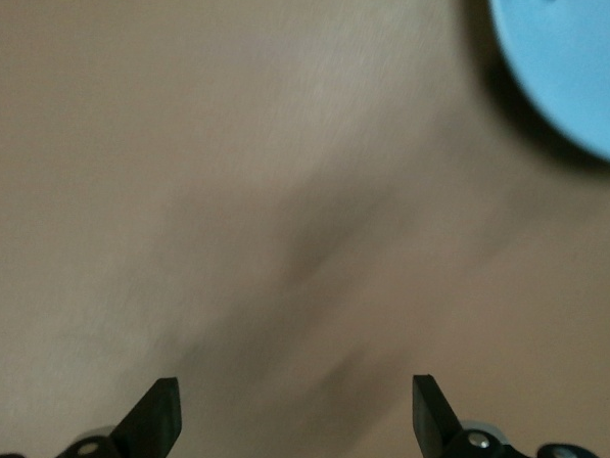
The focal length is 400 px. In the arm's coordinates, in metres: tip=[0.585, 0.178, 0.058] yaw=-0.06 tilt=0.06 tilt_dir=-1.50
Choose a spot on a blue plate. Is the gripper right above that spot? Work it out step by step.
Blue plate: pixel (573, 44)
Spot straight below the gripper: (302, 323)
Error right in the image: about 0.139 m
Error up in the image: about 0.148 m
Image right, in the arm's axes = (cos(yaw), sin(yaw)) = (cos(-0.06), sin(-0.06)) = (0.998, -0.060)
Image up, in the arm's axes = (-sin(yaw), cos(yaw)) = (0.060, 0.998)
Move = error right * image right + error up * image up = 0.139 * (0.998, -0.060) + 0.148 * (0.060, 0.998) = (0.148, 0.139) m
New position = tip + move = (0.585, 0.178) + (0.148, 0.139) = (0.733, 0.317) m
Length of the move = sqrt(0.148^2 + 0.139^2) = 0.203 m
Lined up (within 0.02 m)? 0.203 >= 0.02, so no
